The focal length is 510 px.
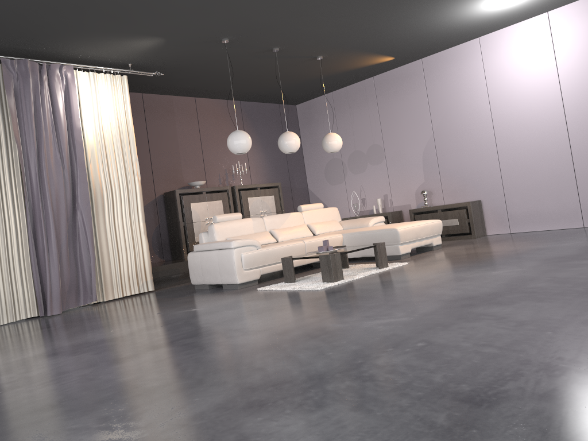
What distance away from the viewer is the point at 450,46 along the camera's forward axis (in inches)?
315

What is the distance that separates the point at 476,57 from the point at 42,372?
7.15 m

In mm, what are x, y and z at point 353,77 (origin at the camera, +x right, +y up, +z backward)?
(1054, 2085, -9022)

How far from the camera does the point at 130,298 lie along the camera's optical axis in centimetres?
610

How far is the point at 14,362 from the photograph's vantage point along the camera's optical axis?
3.32 meters

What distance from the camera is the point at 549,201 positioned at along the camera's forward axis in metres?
7.16

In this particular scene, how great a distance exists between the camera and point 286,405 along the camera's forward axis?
186 centimetres

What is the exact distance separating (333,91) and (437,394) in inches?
335

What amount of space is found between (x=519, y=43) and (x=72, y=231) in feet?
21.4

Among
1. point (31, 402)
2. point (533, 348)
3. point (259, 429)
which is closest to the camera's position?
point (259, 429)

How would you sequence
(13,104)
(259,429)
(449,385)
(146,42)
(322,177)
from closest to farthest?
(259,429) < (449,385) < (13,104) < (146,42) < (322,177)

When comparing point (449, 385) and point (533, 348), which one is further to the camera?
point (533, 348)

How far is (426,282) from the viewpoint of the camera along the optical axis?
416 cm

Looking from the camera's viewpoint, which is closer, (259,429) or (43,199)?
(259,429)

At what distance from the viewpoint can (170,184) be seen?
8.27m

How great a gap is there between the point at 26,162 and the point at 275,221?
3071 mm

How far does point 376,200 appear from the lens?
9.28 m

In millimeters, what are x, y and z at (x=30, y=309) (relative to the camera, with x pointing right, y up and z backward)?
(-2872, -1248, -5548)

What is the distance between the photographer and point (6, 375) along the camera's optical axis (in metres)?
2.99

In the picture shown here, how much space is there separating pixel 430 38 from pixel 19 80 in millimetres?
5435

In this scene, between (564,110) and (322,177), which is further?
(322,177)

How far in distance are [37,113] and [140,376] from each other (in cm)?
423

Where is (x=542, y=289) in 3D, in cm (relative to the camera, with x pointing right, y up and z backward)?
(160, -60, -326)
